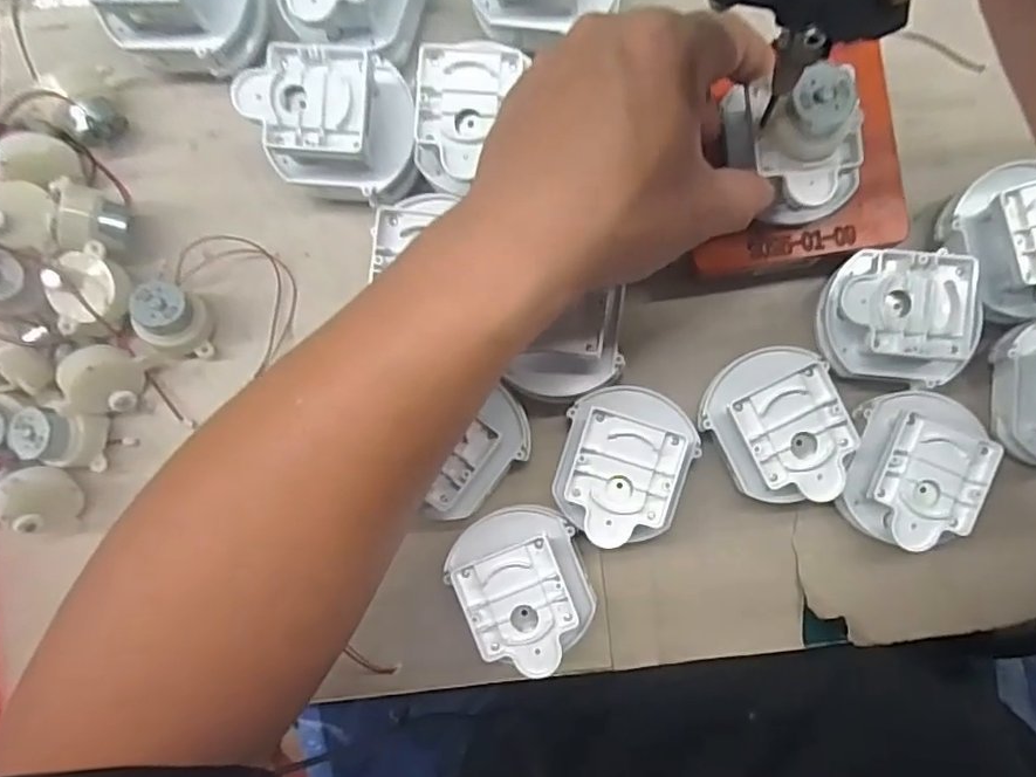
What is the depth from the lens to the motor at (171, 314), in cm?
32.4
